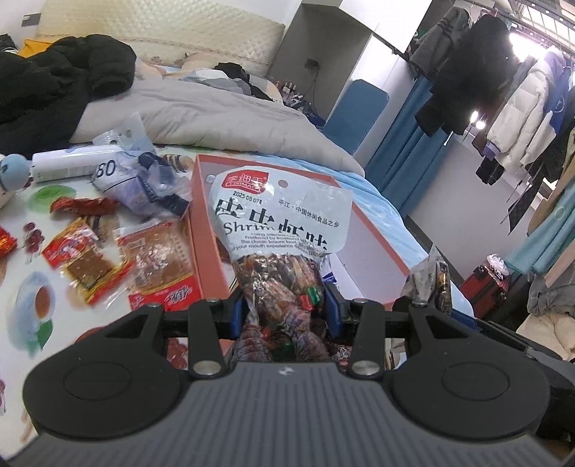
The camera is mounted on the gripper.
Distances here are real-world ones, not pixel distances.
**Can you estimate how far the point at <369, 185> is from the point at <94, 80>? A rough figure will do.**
~39 inches

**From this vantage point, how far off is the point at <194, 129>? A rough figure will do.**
Around 27 inches.

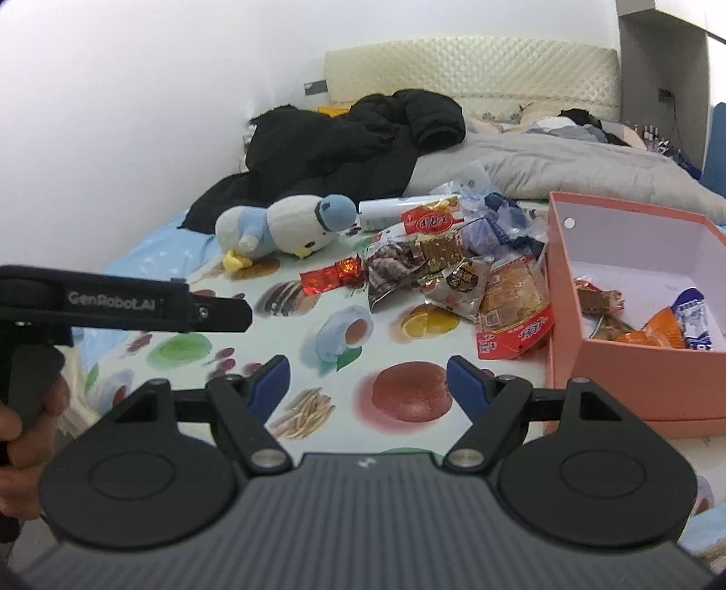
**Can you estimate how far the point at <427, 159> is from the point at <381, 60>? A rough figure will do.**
~55 inches

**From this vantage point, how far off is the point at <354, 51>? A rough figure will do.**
Around 69 inches.

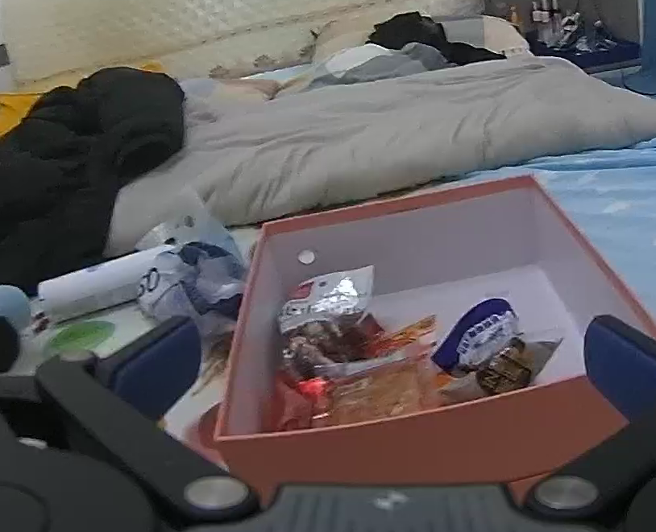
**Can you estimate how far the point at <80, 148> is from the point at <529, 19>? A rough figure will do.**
~70 inches

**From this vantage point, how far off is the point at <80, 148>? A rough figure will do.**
Around 40 inches.

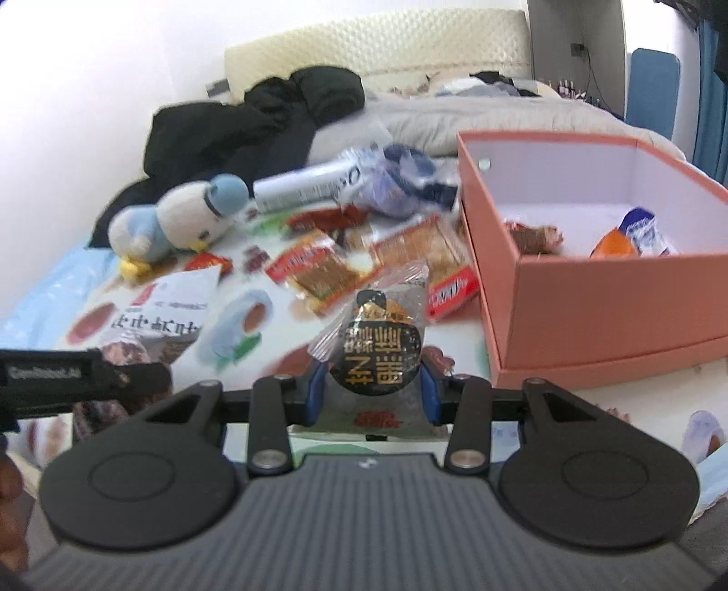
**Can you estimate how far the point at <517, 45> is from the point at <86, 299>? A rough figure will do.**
~90 inches

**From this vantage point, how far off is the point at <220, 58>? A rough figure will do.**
Around 67 inches.

